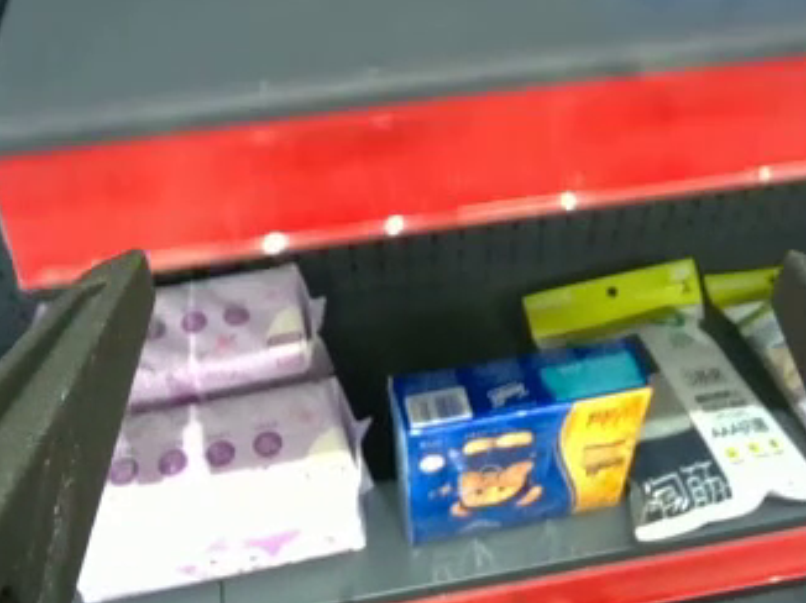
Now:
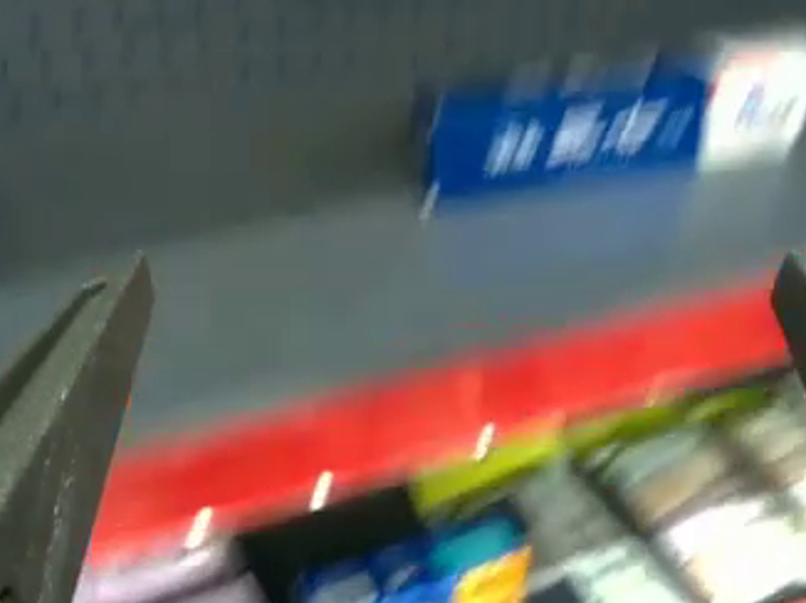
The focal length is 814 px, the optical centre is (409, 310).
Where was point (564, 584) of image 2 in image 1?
[683, 437]
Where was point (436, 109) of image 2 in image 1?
out of view
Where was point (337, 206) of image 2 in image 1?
out of view
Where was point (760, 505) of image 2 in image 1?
out of view
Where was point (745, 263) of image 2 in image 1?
out of view
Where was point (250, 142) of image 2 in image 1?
out of view
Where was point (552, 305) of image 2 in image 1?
[782, 20]
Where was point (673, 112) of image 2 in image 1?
out of view
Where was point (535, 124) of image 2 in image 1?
out of view
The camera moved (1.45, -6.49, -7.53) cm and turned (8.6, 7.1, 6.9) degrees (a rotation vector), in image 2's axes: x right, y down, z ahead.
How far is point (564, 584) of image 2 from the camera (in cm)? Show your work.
In image 1: (683, 437)
Lens distortion: small
Corrected for the turn = (683, 437) rotated by (-8.6, -7.1, -6.9) degrees = (602, 531)
Shift in y = 531 − 584 = -53 px
Pixels from centre = 531 − 310 = 221 px
Depth = (focal length × move down − pixels from centre × move ahead) ÷ shift = (814 × (-6.49) − 221 × (-7.53)) ÷ (-53) = (-5282.86 − (-1664.13)) ÷ (-53) = -3618.73 ÷ (-53) = 68.3 cm
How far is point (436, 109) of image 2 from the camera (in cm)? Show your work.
In image 1: out of view, so can't triangulate
Estimated depth ≈ 41.4 cm
